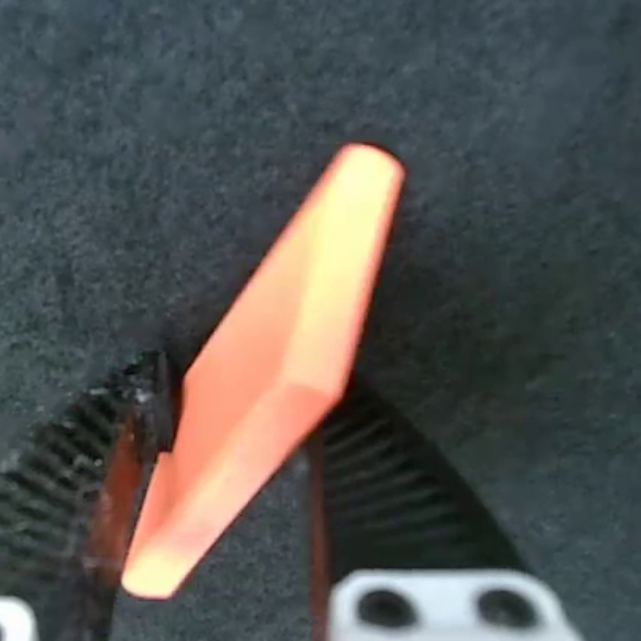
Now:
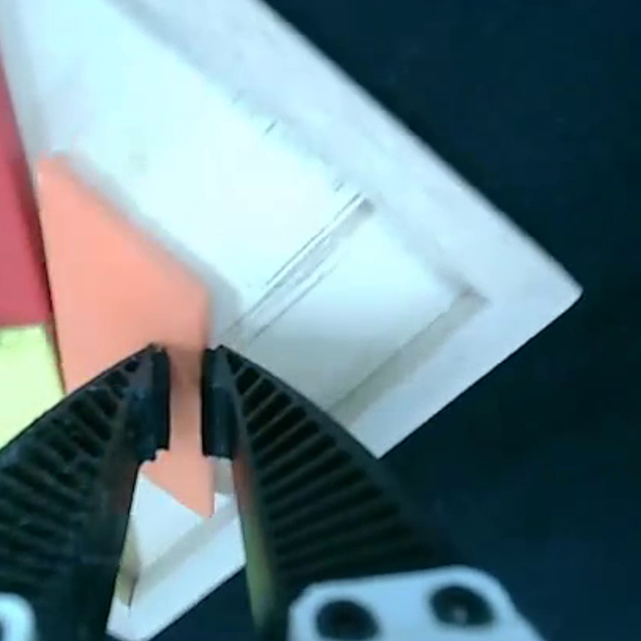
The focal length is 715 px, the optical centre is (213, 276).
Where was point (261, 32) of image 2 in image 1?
out of view
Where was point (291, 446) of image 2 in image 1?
on the gripper
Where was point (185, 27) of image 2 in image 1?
out of view
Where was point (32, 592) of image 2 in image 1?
on the gripper
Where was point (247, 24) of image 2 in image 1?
out of view
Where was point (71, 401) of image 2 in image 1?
on the gripper
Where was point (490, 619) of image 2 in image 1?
on the gripper
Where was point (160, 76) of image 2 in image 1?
out of view
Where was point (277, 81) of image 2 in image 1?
out of view
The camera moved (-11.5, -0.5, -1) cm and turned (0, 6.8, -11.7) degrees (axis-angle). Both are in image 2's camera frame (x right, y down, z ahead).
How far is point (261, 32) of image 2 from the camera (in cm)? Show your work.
Match in image 1: out of view, so can't triangulate
Depth by eye ≈ 10.0 cm
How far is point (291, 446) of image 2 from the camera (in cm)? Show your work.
Match in image 1: it moves with the camera, so can't triangulate
Depth by eye ≈ 10.3 cm
